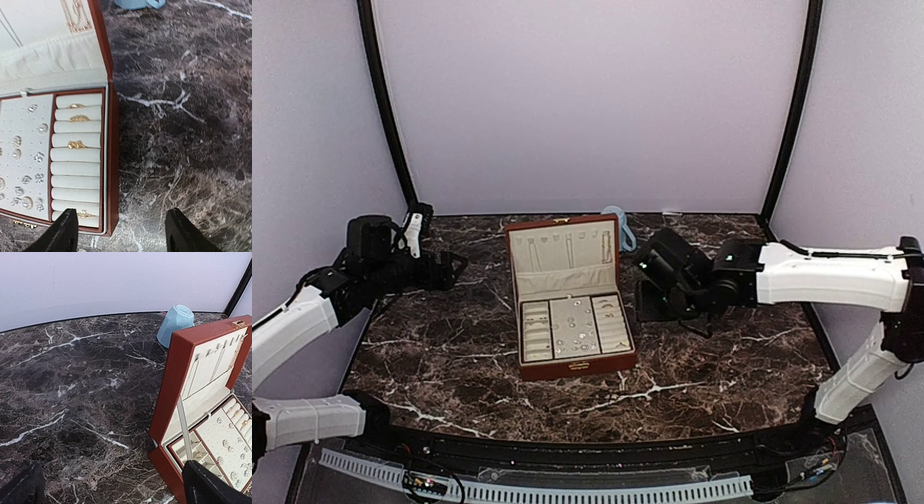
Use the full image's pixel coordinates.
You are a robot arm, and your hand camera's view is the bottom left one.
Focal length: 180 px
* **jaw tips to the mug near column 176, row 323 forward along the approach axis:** 0.380 m
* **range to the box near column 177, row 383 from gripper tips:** 0.123 m
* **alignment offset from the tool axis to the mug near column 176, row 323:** right: 0.163 m, up: 0.045 m
